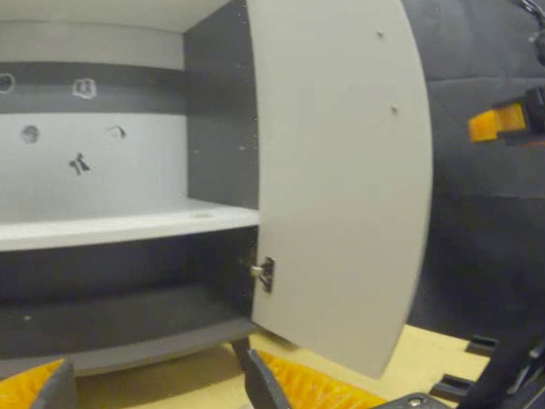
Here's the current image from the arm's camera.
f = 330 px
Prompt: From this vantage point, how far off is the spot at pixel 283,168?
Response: About 47.6 centimetres.

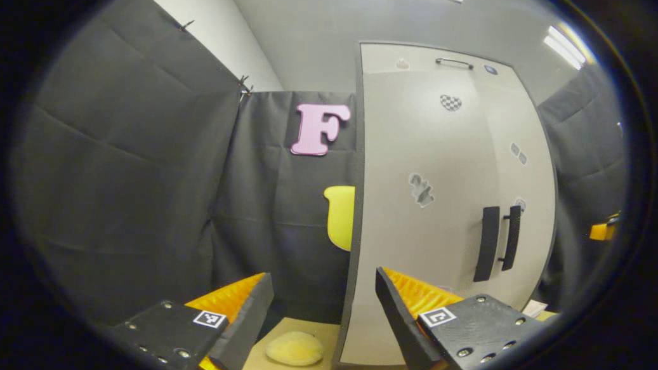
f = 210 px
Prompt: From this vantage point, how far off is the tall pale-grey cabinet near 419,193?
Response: About 36.3 centimetres.

